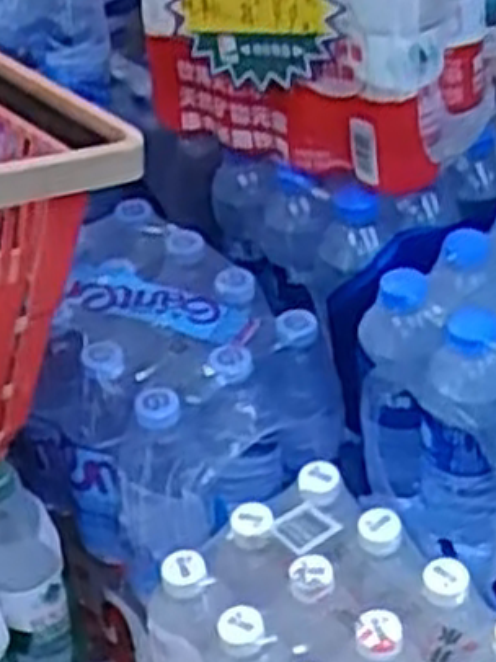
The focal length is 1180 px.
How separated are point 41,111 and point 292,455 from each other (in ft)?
1.090

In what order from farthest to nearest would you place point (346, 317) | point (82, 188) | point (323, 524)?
1. point (346, 317)
2. point (323, 524)
3. point (82, 188)

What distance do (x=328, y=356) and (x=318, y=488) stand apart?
13.8cm

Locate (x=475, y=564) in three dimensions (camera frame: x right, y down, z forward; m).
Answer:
(0.172, 0.177, 0.882)

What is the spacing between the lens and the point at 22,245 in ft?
2.468

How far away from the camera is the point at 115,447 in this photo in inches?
35.32

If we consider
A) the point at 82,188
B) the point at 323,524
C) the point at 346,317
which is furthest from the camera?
the point at 346,317

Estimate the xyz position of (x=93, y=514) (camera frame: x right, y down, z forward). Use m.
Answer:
(-0.125, 0.149, 0.952)

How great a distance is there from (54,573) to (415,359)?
341 mm

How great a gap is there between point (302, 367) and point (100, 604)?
0.299 m

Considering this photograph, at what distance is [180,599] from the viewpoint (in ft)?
2.669

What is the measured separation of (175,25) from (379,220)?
21.3 centimetres

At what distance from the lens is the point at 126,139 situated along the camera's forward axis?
751 millimetres

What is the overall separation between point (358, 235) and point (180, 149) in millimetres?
208

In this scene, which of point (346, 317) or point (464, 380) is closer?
point (464, 380)

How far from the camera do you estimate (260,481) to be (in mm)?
945

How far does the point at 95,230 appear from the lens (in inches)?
40.66

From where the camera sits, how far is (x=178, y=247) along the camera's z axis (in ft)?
3.248

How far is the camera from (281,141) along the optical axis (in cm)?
93.0

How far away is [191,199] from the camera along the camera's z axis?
1.065 metres

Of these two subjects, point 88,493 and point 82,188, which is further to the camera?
point 88,493

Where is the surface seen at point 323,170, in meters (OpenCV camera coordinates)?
(0.058, -0.122, 0.910)

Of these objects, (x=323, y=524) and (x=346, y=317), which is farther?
(x=346, y=317)
